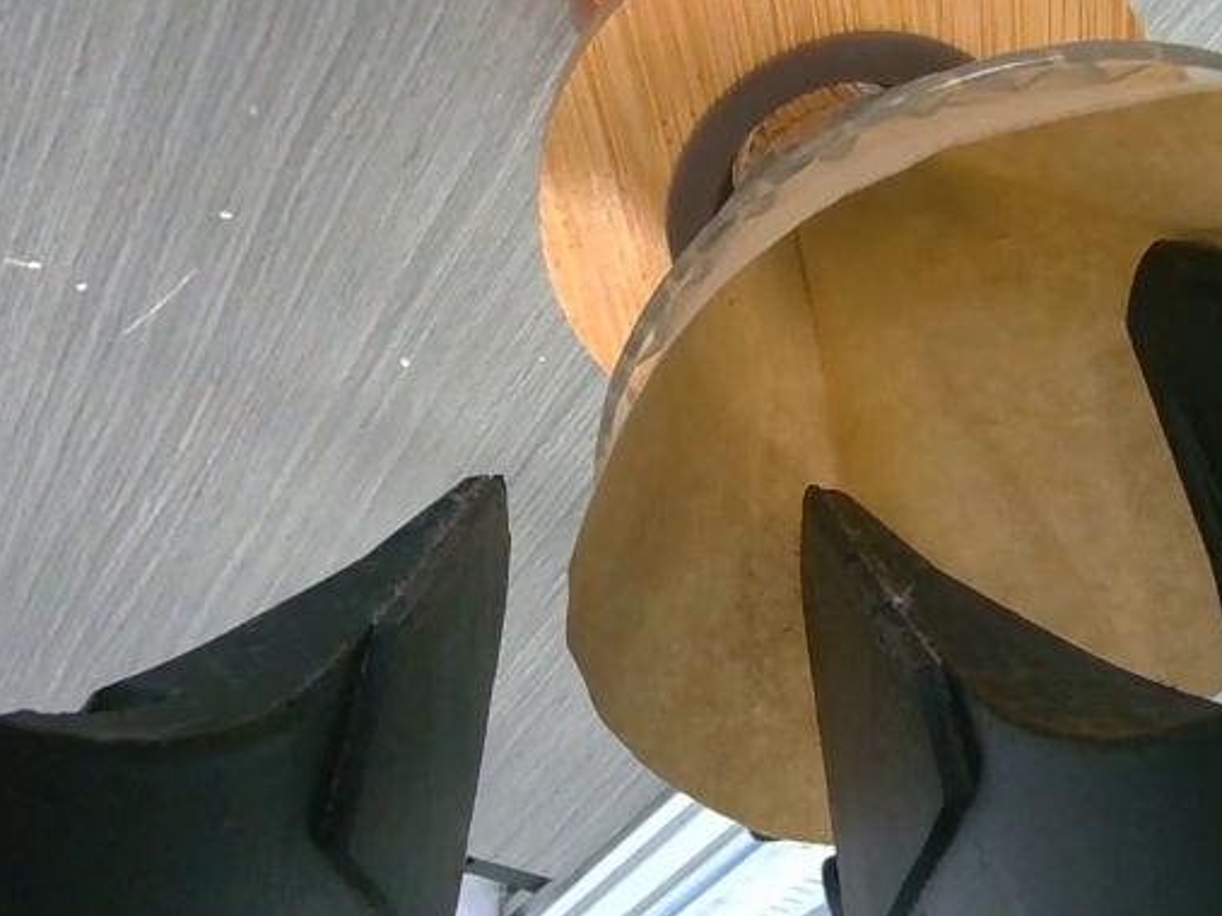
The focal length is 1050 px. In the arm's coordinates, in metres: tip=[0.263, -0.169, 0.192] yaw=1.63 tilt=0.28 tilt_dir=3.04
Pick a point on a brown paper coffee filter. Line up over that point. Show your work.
Brown paper coffee filter: pixel (883, 353)
Where the gripper would land: (642, 354)
Error right in the picture: about 0.039 m
Error up in the picture: about 0.009 m
Picture right, in the arm's axes = (cos(yaw), sin(yaw)) = (cos(1.63), sin(1.63)) = (-0.059, 0.998)
Picture up, in the arm's axes = (-sin(yaw), cos(yaw)) = (-0.998, -0.059)
Move = error right * picture right + error up * picture up = 0.039 * (-0.059, 0.998) + 0.009 * (-0.998, -0.059) = (-0.011, 0.038) m
Target = tip + move = (0.263, -0.169) + (-0.011, 0.038) = (0.252, -0.131) m
Length of the move = sqrt((-0.011)^2 + 0.038^2) = 0.040 m
Lined up already (within 0.02 m)? 0.040 >= 0.02, so no
